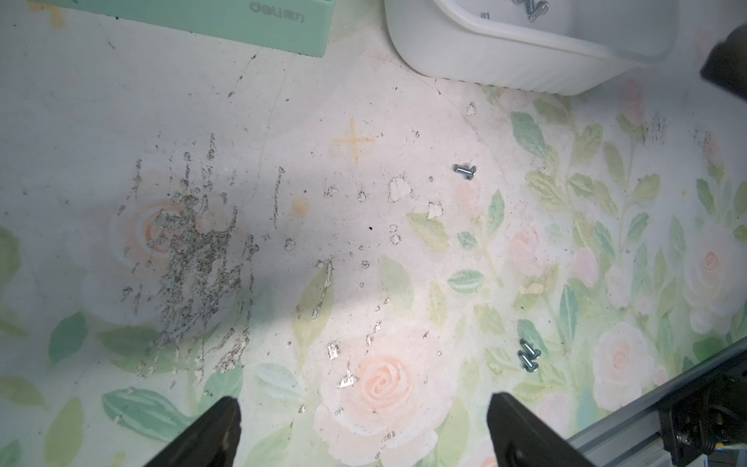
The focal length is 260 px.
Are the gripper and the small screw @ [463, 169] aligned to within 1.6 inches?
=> no
